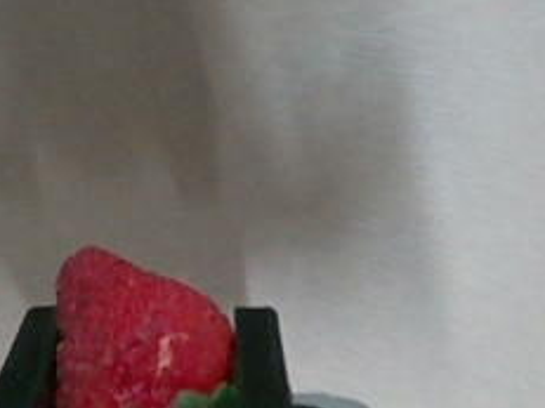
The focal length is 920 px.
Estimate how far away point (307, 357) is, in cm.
17.4
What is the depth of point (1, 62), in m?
0.17
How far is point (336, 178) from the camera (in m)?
0.17
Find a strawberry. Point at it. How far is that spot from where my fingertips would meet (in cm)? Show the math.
Where the fingertips would meet: pixel (153, 404), depth ≈ 16.4 cm
Strawberry: pixel (147, 397), depth ≈ 12.7 cm
Ahead = object depth - fingertip depth = 12.7 - 16.4 = -3.7 cm
Right of the fingertips ≈ 0.2 cm
Down from the fingertips ≈ -1.4 cm
Total distance = √(ahead² + right² + down²) = √((-3.7)² + 0.2² + (-1.4)²) = 4.0 cm
